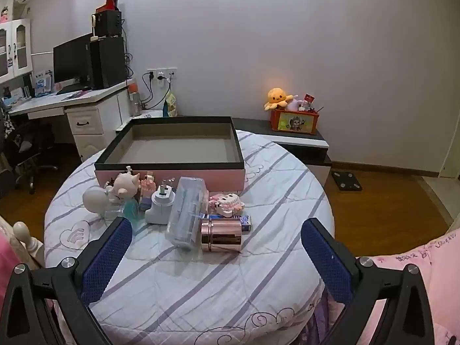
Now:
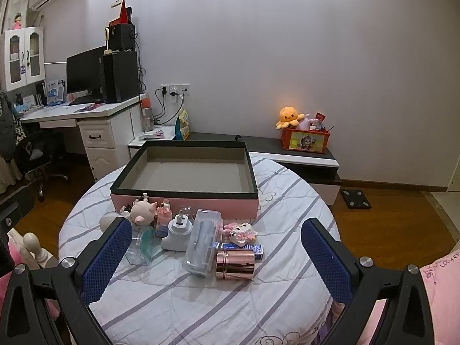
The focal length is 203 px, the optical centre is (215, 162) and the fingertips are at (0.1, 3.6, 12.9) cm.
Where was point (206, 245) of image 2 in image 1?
[189, 213]
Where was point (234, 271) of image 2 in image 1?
[221, 242]
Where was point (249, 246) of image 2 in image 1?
[236, 216]
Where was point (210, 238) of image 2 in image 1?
[193, 206]
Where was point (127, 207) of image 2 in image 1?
[110, 182]
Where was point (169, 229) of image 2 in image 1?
[152, 200]
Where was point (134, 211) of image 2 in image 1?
[117, 184]
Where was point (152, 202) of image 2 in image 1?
[135, 174]
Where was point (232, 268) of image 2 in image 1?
[218, 239]
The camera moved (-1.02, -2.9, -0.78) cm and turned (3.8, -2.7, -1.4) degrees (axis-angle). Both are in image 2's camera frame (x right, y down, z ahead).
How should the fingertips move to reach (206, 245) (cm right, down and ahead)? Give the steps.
Match in image 1: (189, 213)
Lens distortion: too large to triangulate
Depth by eye ≈ 26.2 cm
Right of the camera ≈ -1.2 cm
Down from the camera ≈ 11.3 cm
From the fingertips = (right, down, depth) - fingertips = (-1.2, 11.3, 26.2) - (0.1, 3.6, 12.9) = (-1.3, 7.7, 13.3) cm
Between the fingers? no
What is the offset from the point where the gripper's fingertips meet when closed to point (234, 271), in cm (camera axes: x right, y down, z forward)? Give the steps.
Match in image 1: (221, 242)
Lens distortion: too large to triangulate
Depth by eye ≈ 24.2 cm
Right of the camera ≈ 2.6 cm
Down from the camera ≈ 14.6 cm
From the fingertips = (right, down, depth) - fingertips = (2.6, 14.6, 24.2) - (0.1, 3.6, 12.9) = (2.5, 11.0, 11.3) cm
Between the fingers? no
